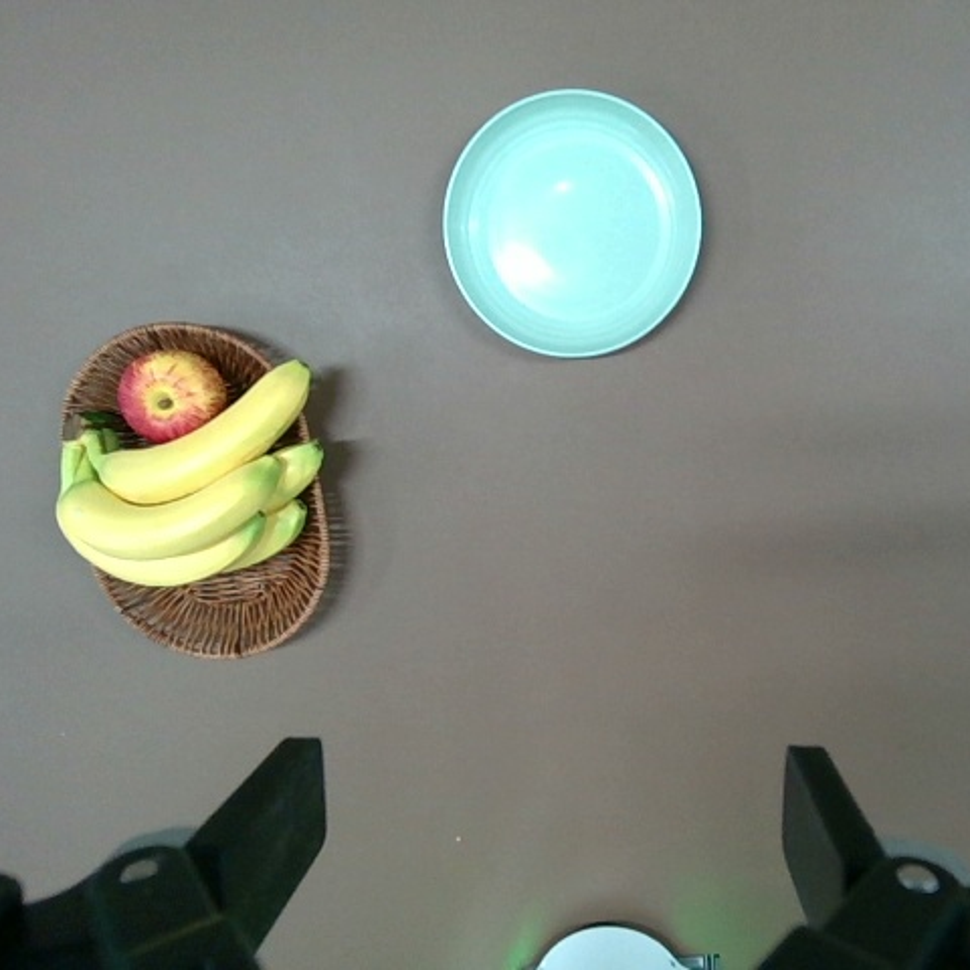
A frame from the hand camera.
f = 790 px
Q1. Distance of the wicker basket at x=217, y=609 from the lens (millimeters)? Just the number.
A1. 679

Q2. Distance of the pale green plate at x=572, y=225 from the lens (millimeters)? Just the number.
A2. 621

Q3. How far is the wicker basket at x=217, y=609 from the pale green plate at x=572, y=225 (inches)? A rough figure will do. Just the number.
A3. 18

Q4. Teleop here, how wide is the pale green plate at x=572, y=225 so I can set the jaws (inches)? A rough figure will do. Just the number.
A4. 8

